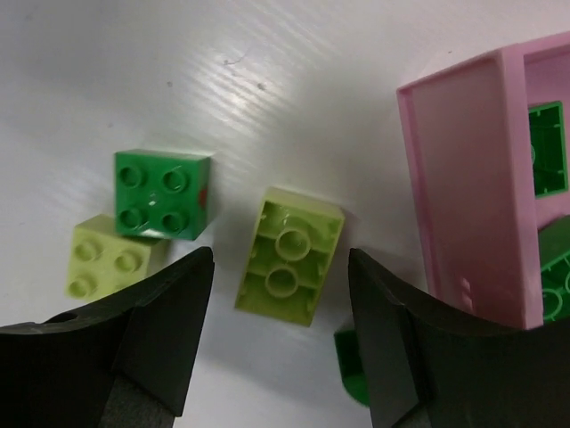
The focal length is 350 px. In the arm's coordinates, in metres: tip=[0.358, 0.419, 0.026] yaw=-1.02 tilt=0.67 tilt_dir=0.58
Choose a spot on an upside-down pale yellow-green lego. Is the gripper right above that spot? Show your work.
Upside-down pale yellow-green lego: pixel (289, 256)
Going straight down, the gripper lands at: (279, 256)
Error right in the image ≈ 0.006 m
Error up in the image ≈ 0.006 m
Image right, in the arm's axes = (cos(yaw), sin(yaw)) = (cos(-1.02), sin(-1.02)) = (0.523, -0.852)
Image up, in the arm's axes = (-sin(yaw), cos(yaw)) = (0.852, 0.523)
Move = error right × image right + error up × image up = 0.006 × (0.523, -0.852) + 0.006 × (0.852, 0.523) = (0.008, -0.002) m
Goal = tip + move = (0.358, 0.419) + (0.008, -0.002) = (0.366, 0.417) m
Distance to move = √(0.008² + (-0.002)²) = 0.008 m
Lined up (within 0.02 m)? 0.008 < 0.02, so yes
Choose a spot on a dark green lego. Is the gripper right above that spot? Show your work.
Dark green lego: pixel (162, 194)
Going straight down, the gripper lands at: (279, 256)
Error right in the image ≈ -0.042 m
Error up in the image ≈ 0.029 m
Image right, in the arm's axes = (cos(yaw), sin(yaw)) = (cos(-1.02), sin(-1.02)) = (0.523, -0.852)
Image up, in the arm's axes = (-sin(yaw), cos(yaw)) = (0.852, 0.523)
Move = error right × image right + error up × image up = -0.042 × (0.523, -0.852) + 0.029 × (0.852, 0.523) = (0.003, 0.051) m
Goal = tip + move = (0.358, 0.419) + (0.003, 0.051) = (0.361, 0.470) m
Distance to move = √(0.003² + 0.051²) = 0.051 m
Lined up (within 0.02 m)? 0.051 ≥ 0.02, so no
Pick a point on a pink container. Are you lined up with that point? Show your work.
Pink container: pixel (472, 179)
Going straight down, the gripper lands at: (279, 256)
Error right in the image ≈ 0.055 m
Error up in the image ≈ 0.039 m
Image right, in the arm's axes = (cos(yaw), sin(yaw)) = (cos(-1.02), sin(-1.02)) = (0.523, -0.852)
Image up, in the arm's axes = (-sin(yaw), cos(yaw)) = (0.852, 0.523)
Move = error right × image right + error up × image up = 0.055 × (0.523, -0.852) + 0.039 × (0.852, 0.523) = (0.062, -0.026) m
Goal = tip + move = (0.358, 0.419) + (0.062, -0.026) = (0.420, 0.393) m
Distance to move = √(0.062² + (-0.026)²) = 0.067 m
Lined up (within 0.02 m)? 0.067 ≥ 0.02, so no
